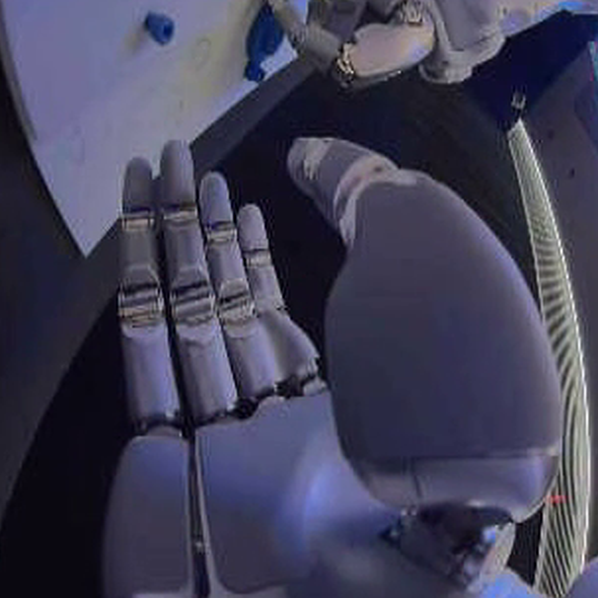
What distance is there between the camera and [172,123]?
0.199m

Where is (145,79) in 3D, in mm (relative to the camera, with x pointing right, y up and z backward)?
(-109, 111, -138)

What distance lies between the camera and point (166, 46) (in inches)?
5.31

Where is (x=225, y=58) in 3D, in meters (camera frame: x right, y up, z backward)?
(-0.077, 0.181, -0.208)

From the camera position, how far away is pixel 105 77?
0.356 feet

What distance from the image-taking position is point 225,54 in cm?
20.3

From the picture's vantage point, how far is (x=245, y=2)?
0.173 metres

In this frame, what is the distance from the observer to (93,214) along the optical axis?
0.167 m

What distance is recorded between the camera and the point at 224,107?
268mm

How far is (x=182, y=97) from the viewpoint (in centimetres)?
19.0

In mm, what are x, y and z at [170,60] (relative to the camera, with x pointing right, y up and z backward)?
(-98, 131, -148)

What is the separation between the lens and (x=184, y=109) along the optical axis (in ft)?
0.668

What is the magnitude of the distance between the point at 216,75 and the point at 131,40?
122mm
